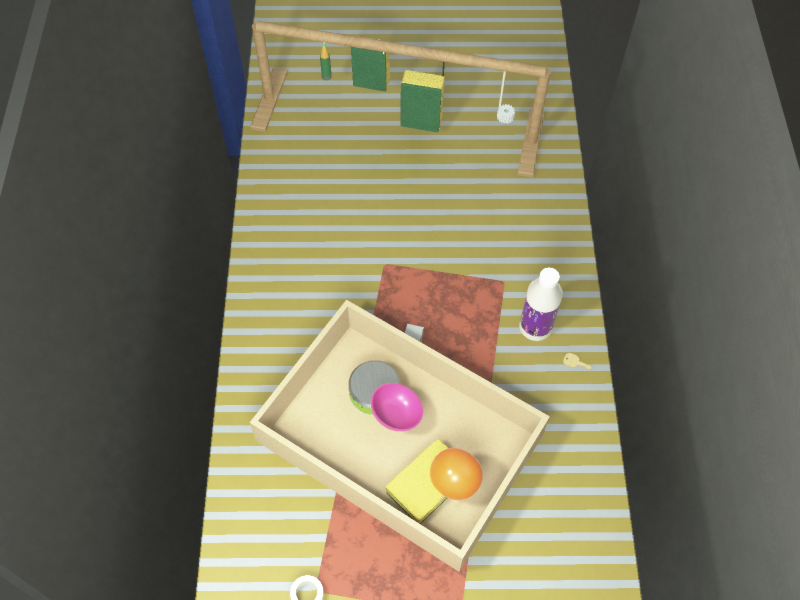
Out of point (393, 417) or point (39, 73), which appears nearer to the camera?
point (39, 73)

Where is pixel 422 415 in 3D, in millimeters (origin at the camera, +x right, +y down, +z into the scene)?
(35, 181, 1457)

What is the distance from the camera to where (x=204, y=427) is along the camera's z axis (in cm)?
224.0

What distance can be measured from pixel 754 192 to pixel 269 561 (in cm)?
93.9

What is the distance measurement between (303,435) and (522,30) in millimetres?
1000

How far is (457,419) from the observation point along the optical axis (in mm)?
1506

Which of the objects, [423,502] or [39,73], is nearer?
[39,73]

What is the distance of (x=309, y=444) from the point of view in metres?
1.483

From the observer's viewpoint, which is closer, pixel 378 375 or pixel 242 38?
pixel 378 375

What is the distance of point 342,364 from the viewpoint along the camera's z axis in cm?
155.5

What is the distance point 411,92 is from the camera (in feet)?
5.553

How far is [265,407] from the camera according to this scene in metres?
1.436

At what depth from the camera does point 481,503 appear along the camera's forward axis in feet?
4.711

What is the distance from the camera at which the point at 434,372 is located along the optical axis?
5.023 feet

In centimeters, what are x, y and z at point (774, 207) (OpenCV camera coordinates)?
(55.7, -13.7, 138.3)

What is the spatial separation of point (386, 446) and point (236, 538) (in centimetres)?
27.0

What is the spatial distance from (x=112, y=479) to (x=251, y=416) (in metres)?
0.244

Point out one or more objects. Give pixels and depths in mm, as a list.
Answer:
- bottle [541,305]: 1485 mm
- can [369,382]: 1500 mm
